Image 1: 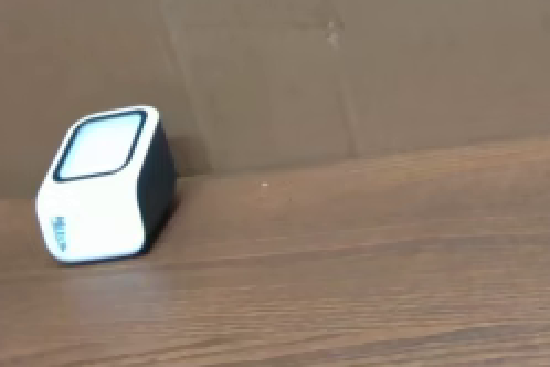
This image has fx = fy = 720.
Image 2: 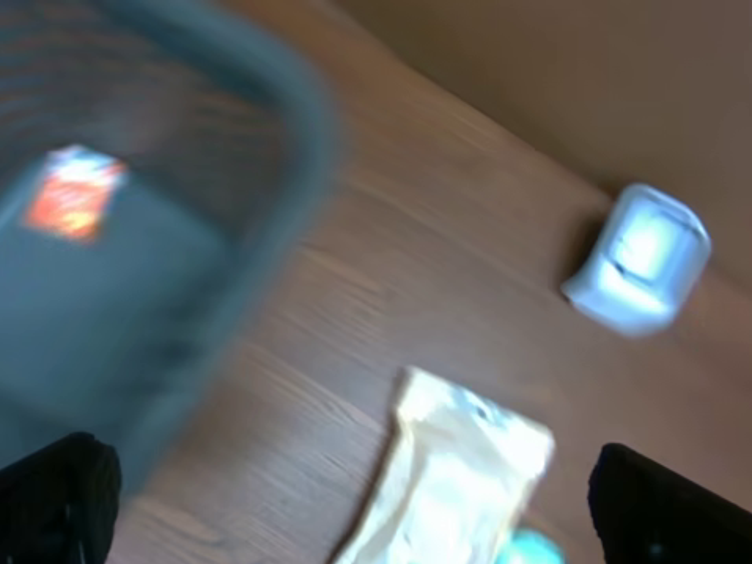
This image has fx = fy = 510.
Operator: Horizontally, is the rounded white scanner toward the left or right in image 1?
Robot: left
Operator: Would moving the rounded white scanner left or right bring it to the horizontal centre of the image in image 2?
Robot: left
